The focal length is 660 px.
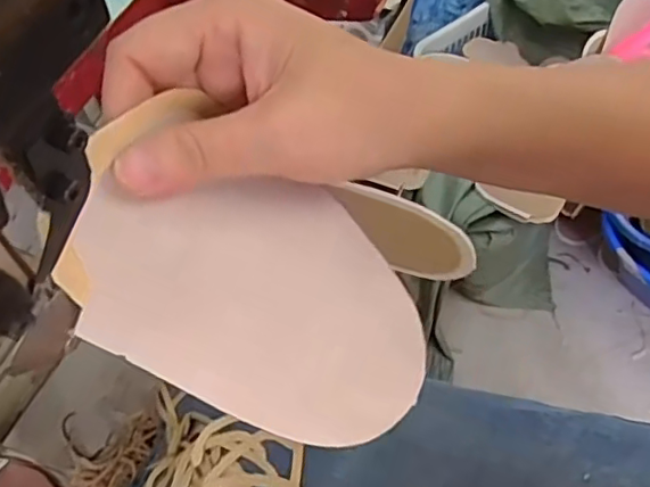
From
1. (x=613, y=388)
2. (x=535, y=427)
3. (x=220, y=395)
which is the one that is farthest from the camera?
(x=613, y=388)

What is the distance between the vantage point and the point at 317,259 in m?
0.226

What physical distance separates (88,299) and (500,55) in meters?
1.258

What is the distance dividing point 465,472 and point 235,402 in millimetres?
279

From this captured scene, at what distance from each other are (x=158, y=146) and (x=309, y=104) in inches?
1.85

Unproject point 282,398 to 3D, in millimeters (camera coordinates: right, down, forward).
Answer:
(-13, 48, 204)

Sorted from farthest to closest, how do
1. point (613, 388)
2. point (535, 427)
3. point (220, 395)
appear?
point (613, 388) → point (535, 427) → point (220, 395)

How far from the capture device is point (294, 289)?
0.218 meters

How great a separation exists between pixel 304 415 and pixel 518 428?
0.301 m

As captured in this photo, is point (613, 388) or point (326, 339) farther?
point (613, 388)

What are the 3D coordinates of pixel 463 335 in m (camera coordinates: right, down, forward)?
(0.237, 0.156, 1.122)

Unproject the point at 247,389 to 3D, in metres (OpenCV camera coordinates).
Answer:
(-0.024, 0.045, 0.202)

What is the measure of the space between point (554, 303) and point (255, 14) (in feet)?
3.472

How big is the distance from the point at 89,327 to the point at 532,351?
1034 mm

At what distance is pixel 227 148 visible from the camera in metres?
0.198

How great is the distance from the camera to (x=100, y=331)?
7.56 inches

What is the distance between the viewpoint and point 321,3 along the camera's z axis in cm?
49.5

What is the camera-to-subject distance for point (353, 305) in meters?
0.225

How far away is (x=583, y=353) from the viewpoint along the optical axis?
1.122 metres

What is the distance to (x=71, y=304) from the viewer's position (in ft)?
0.622

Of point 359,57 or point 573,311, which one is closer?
point 359,57

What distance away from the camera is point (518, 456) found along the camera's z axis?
0.438m
